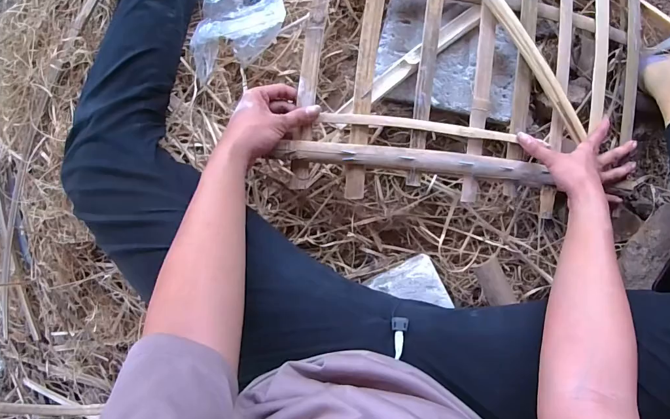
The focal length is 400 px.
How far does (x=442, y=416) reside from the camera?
301 millimetres

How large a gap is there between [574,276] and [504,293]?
0.662 feet

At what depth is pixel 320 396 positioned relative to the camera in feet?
0.95

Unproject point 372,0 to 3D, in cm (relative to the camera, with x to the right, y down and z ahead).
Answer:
(3.7, -26.5, 46.1)

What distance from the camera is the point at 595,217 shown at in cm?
35.6

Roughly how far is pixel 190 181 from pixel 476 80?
1.196 ft

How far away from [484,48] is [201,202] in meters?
0.38

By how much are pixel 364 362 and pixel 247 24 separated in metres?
0.50

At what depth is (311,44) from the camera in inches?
19.04

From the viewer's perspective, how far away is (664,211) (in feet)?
1.49

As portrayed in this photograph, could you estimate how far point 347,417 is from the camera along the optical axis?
260 mm

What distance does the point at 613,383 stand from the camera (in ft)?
0.76

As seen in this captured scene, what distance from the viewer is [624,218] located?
51.3cm

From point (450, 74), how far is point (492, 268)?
268 millimetres

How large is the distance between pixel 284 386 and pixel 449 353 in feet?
0.53

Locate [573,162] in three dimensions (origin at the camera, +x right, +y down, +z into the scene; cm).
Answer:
(28.5, -6.4, 42.4)

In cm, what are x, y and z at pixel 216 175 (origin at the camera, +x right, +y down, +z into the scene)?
(-12.4, -3.6, 40.6)

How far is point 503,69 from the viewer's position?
1.568 ft
